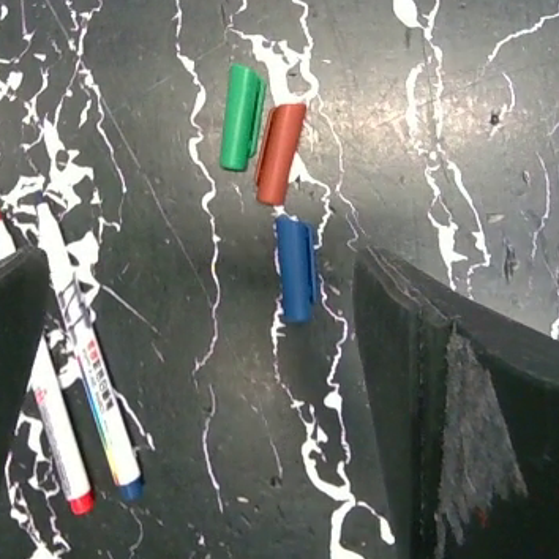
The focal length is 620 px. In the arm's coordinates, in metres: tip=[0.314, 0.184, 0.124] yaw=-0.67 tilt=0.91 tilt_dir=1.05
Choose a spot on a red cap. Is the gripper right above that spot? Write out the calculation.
Red cap: at (79, 506)
Where the gripper would land: (254, 234)
Gap right in the picture ≈ -0.072 m
Gap up in the picture ≈ -0.113 m
Picture right, in the arm's axes = (cos(yaw), sin(yaw)) = (cos(-0.67), sin(-0.67)) = (0.784, -0.621)
Picture up, in the arm's axes = (-sin(yaw), cos(yaw)) = (0.621, 0.784)
Move = gap right · picture right + gap up · picture up = -0.072 · (0.784, -0.621) + (-0.113) · (0.621, 0.784) = (-0.127, -0.044) m
New position = tip + move = (0.314, 0.184) + (-0.127, -0.044) = (0.187, 0.140) m
Distance to move = √((-0.127)² + (-0.044)²) = 0.134 m
Lined up (within 0.02 m)? 0.134 ≥ 0.02, so no
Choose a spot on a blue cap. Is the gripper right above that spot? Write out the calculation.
Blue cap: at (297, 255)
Where the gripper would land: (254, 234)
Gap right in the picture ≈ 0.018 m
Gap up in the picture ≈ -0.007 m
Picture right, in the arm's axes = (cos(yaw), sin(yaw)) = (cos(-0.67), sin(-0.67)) = (0.784, -0.621)
Picture up, in the arm's axes = (-sin(yaw), cos(yaw)) = (0.621, 0.784)
Move = gap right · picture right + gap up · picture up = 0.018 · (0.784, -0.621) + (-0.007) · (0.621, 0.784) = (0.010, -0.017) m
New position = tip + move = (0.314, 0.184) + (0.010, -0.017) = (0.324, 0.167) m
Distance to move = √(0.010² + (-0.017)²) = 0.01972 m
Lined up (within 0.02 m)? 0.01972 < 0.02, so yes
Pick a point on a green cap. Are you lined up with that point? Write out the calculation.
Green cap: at (243, 103)
Where the gripper would land: (254, 234)
Gap right in the picture ≈ -0.002 m
Gap up in the picture ≈ 0.053 m
Picture right, in the arm's axes = (cos(yaw), sin(yaw)) = (cos(-0.67), sin(-0.67)) = (0.784, -0.621)
Picture up, in the arm's axes = (-sin(yaw), cos(yaw)) = (0.621, 0.784)
Move = gap right · picture right + gap up · picture up = -0.002 · (0.784, -0.621) + 0.053 · (0.621, 0.784) = (0.031, 0.043) m
New position = tip + move = (0.314, 0.184) + (0.031, 0.043) = (0.345, 0.227) m
Distance to move = √(0.031² + 0.043²) = 0.053 m
Lined up (within 0.02 m)? 0.053 ≥ 0.02, so no
